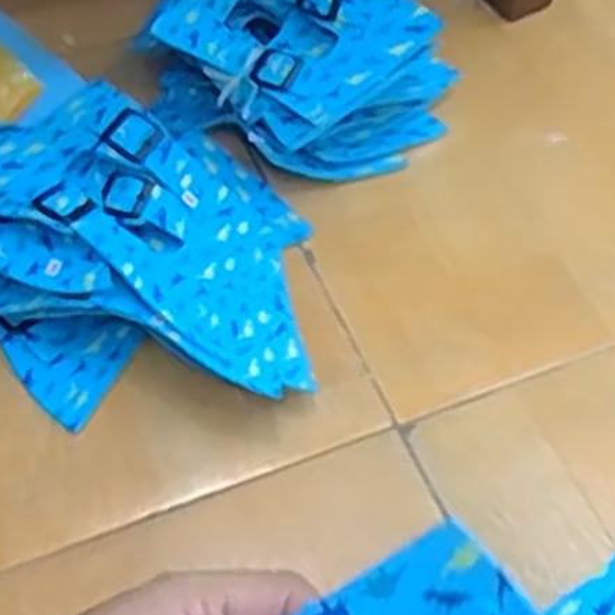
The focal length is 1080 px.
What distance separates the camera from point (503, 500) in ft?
2.08

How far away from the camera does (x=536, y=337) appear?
705 mm

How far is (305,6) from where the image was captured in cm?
73.9

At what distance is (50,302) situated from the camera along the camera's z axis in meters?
0.66

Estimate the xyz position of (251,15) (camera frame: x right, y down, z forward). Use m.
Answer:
(-0.041, -0.213, 0.787)

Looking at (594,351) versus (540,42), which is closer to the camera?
(594,351)

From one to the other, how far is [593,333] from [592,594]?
256 mm

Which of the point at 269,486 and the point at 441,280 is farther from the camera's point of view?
the point at 441,280

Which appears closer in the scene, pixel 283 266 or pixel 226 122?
pixel 283 266

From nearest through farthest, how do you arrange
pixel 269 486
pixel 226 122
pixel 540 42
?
1. pixel 269 486
2. pixel 226 122
3. pixel 540 42

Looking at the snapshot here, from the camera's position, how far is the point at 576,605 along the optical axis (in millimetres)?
484

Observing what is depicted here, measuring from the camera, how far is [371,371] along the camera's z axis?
0.69 m

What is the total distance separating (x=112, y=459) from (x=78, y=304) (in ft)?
0.31

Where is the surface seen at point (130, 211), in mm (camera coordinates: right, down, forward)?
(-111, -61, 682)

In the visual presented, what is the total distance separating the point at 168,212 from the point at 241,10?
0.618 ft

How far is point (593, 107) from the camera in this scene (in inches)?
32.71

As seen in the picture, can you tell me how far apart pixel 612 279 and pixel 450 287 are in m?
0.11

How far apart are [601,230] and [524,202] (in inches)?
2.26

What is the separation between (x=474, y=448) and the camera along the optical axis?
2.157 feet

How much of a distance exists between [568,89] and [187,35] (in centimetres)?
30.3

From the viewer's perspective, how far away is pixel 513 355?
69.6cm

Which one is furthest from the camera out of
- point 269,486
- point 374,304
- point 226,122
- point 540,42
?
point 540,42

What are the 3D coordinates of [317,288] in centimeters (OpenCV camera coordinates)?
(0.7, -1.3, 72.4)
